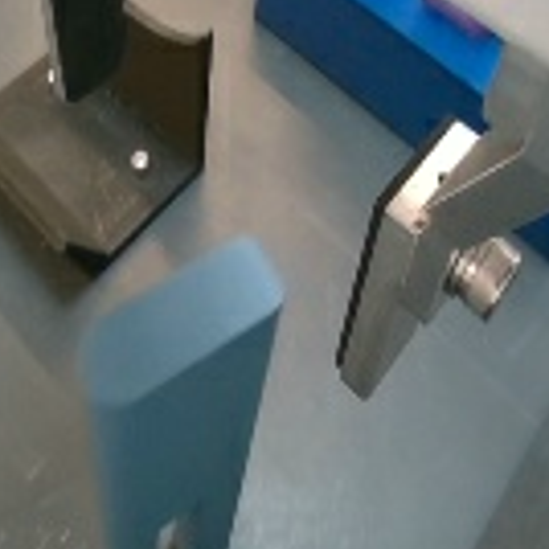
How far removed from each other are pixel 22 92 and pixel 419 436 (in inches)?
10.81

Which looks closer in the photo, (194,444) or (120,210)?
(194,444)

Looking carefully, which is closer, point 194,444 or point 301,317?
point 194,444

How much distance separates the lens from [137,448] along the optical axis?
0.158 metres

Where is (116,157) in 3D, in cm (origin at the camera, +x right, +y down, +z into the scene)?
(-9.2, -5.1, 36.9)

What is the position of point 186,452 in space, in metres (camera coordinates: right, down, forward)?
(-0.025, 0.038, 0.179)

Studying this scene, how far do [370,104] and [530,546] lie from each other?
225 mm

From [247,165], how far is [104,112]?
91mm

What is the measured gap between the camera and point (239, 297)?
0.161 metres

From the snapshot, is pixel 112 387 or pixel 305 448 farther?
pixel 305 448

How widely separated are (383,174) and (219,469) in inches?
9.23

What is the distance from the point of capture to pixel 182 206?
1.209 ft

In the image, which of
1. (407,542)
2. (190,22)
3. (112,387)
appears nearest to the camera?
(112,387)

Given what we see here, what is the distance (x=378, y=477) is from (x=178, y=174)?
0.550ft

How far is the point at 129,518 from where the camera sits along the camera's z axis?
18.5 centimetres

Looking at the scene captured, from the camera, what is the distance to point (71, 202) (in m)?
0.349

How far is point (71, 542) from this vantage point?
0.271 m

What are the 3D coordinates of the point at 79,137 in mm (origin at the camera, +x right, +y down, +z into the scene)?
(-116, -62, 372)

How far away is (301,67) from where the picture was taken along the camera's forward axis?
43.8 cm

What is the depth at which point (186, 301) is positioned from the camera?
157mm

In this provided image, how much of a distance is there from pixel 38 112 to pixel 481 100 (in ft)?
0.837

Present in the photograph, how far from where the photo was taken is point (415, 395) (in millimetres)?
335

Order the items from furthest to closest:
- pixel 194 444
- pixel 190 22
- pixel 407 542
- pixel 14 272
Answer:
pixel 190 22, pixel 14 272, pixel 407 542, pixel 194 444
